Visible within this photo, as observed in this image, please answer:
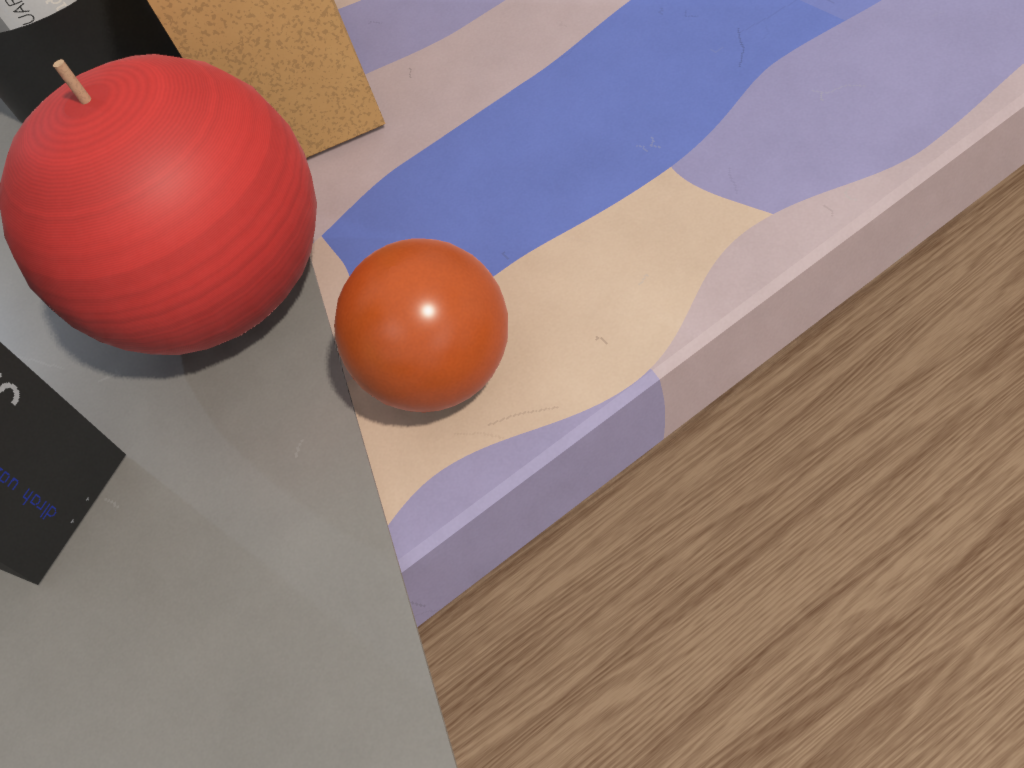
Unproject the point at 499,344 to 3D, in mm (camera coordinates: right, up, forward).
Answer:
(-3, 9, 215)

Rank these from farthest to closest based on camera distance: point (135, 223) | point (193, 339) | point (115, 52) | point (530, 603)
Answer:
1. point (530, 603)
2. point (115, 52)
3. point (193, 339)
4. point (135, 223)

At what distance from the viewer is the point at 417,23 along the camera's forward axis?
0.326 m

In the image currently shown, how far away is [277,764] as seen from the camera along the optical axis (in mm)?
192

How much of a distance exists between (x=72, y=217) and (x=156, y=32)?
0.490ft

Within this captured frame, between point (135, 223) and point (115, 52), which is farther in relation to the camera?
point (115, 52)

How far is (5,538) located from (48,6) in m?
0.176

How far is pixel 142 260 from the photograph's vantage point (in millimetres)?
212

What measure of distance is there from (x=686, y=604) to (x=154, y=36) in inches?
26.90

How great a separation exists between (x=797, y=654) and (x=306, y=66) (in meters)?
0.701

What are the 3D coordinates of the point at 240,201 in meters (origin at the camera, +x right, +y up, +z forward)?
(-0.061, 0.041, 0.218)

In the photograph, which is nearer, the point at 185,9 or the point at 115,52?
the point at 185,9

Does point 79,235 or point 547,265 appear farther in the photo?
point 547,265

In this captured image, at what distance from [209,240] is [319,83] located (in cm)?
8.5

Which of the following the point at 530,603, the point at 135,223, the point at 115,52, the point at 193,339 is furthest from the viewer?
the point at 530,603

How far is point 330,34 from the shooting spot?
269mm

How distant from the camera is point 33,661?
0.219 meters

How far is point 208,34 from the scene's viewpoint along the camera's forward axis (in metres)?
0.258

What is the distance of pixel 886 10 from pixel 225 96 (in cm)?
18.5

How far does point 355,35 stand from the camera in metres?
0.331

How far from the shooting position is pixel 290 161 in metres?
0.232

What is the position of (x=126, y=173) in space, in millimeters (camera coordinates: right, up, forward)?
(-83, 45, 208)

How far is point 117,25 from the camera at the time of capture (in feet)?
1.041
